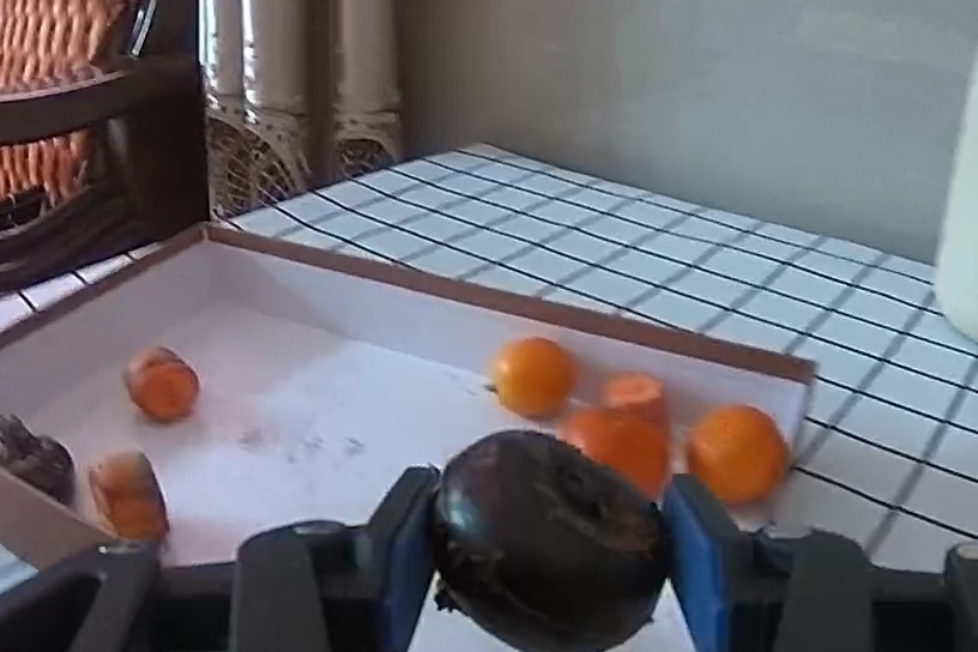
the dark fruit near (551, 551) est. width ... 3.4 centimetres
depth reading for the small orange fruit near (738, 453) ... 32.5 centimetres
